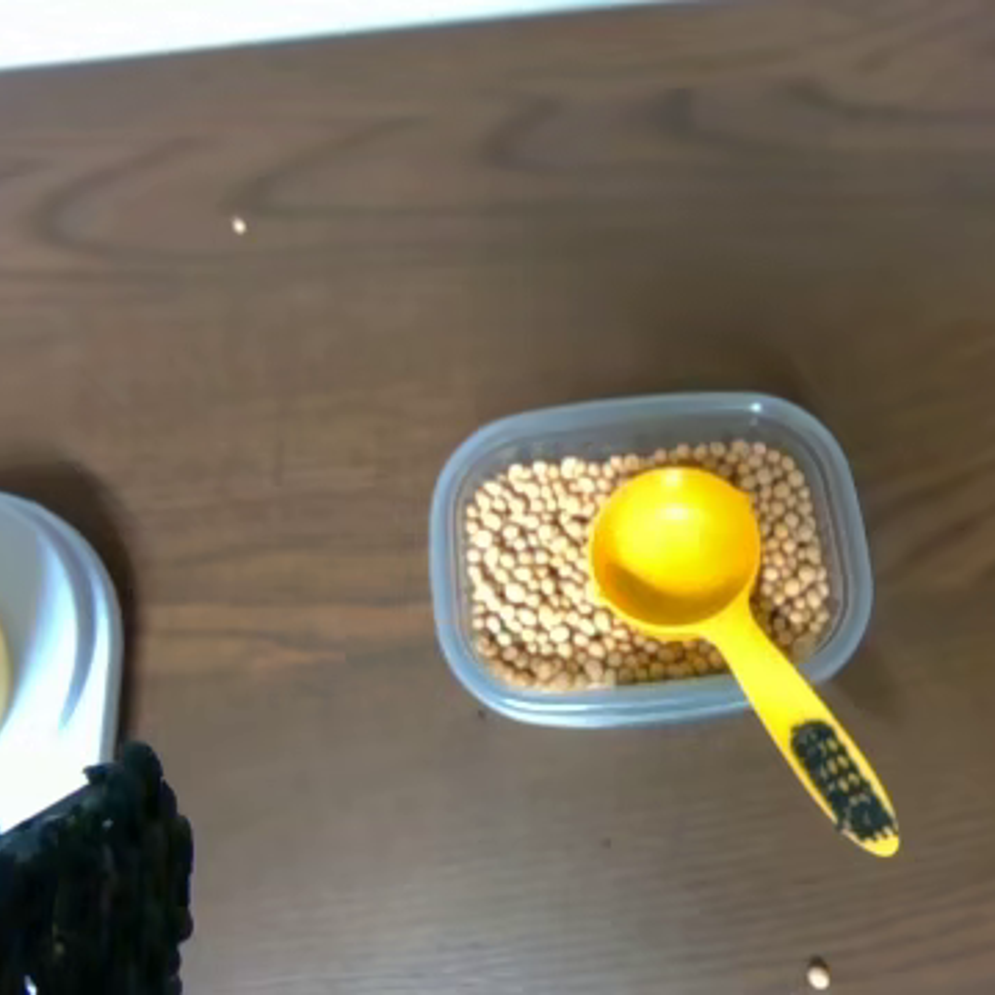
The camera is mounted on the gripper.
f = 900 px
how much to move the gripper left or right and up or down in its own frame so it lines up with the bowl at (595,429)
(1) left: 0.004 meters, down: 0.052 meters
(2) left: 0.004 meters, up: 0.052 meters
(1)

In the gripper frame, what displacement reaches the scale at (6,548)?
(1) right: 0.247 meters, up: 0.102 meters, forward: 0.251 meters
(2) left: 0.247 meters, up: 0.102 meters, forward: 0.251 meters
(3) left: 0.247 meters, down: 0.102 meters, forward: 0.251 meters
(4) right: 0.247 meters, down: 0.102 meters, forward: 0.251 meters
(3)

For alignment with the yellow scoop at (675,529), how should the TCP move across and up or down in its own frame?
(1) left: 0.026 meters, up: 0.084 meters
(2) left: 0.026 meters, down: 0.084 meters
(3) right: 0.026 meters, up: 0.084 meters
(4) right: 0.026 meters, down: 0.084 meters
(4)

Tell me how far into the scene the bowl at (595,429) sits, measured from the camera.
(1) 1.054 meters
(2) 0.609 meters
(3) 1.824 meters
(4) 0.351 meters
(4)

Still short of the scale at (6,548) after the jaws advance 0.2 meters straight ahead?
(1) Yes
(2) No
(1)

